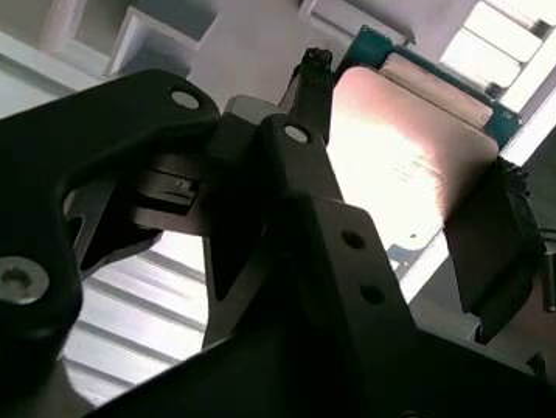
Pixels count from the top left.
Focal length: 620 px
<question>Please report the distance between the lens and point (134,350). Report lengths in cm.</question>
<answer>About 45.1 centimetres</answer>
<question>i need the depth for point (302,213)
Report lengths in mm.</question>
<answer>About 87 millimetres</answer>
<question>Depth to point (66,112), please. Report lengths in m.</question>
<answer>About 0.094 metres</answer>
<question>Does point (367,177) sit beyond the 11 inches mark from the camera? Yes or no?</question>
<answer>No</answer>
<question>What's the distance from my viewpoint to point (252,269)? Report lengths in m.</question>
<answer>About 0.096 metres</answer>
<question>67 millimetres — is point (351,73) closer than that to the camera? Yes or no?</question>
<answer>No</answer>
